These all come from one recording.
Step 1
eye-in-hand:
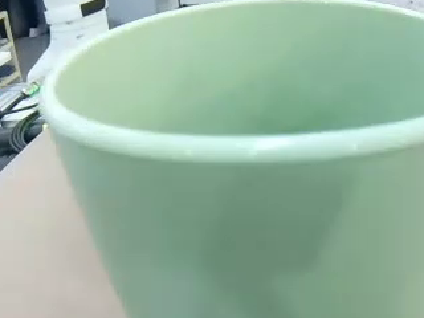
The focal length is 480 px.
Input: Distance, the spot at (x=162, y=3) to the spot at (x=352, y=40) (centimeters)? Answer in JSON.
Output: {"estimate_cm": 401.5}
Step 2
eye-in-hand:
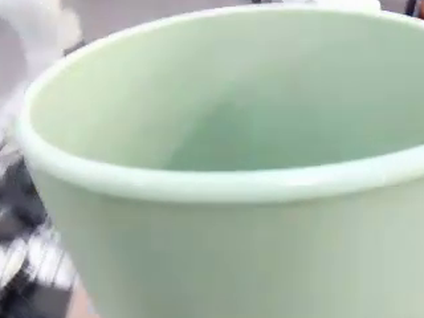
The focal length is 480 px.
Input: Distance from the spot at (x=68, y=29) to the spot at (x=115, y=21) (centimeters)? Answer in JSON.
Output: {"estimate_cm": 240.9}
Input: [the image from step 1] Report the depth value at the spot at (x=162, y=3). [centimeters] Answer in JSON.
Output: {"estimate_cm": 389.1}
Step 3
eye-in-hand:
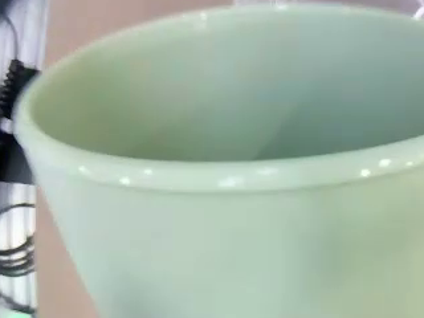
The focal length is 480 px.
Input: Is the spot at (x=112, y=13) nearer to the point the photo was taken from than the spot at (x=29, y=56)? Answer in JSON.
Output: {"estimate": true}
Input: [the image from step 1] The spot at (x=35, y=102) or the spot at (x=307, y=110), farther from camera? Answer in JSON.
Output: {"estimate": "spot at (x=35, y=102)"}
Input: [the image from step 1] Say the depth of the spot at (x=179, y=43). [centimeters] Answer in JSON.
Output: {"estimate_cm": 11.8}
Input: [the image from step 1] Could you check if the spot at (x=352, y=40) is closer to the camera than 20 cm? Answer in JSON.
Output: {"estimate": true}
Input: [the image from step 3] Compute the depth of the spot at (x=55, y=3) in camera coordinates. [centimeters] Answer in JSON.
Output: {"estimate_cm": 37.9}
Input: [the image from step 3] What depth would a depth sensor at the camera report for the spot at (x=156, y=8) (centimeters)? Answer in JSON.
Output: {"estimate_cm": 35.0}
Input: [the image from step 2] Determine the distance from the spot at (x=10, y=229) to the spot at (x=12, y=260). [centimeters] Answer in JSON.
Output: {"estimate_cm": 5.5}
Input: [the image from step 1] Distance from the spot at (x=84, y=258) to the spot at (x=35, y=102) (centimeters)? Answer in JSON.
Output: {"estimate_cm": 60.8}
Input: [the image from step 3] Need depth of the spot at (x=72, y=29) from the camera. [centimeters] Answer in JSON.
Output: {"estimate_cm": 37.4}
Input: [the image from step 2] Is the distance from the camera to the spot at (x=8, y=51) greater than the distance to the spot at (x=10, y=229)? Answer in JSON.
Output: {"estimate": true}
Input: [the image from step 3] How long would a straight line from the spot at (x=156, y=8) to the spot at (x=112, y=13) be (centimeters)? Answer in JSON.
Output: {"estimate_cm": 3.9}
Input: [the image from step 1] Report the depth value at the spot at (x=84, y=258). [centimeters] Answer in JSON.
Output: {"estimate_cm": 28.9}
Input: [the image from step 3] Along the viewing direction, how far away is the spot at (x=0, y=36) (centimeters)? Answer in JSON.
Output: {"estimate_cm": 57.6}
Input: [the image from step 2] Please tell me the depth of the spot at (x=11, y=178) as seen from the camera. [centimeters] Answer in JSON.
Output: {"estimate_cm": 77.7}
